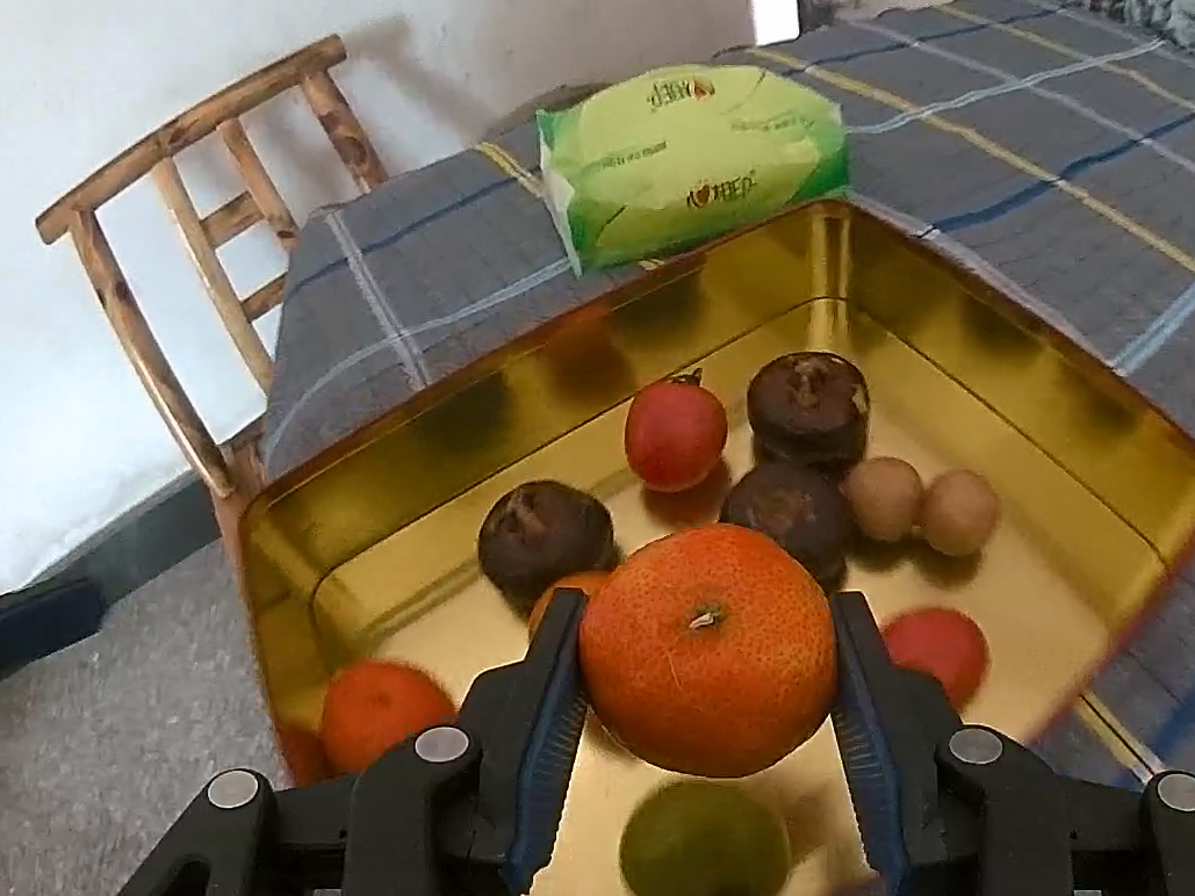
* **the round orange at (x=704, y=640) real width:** 37 millimeters
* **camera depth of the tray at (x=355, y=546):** 223 millimeters
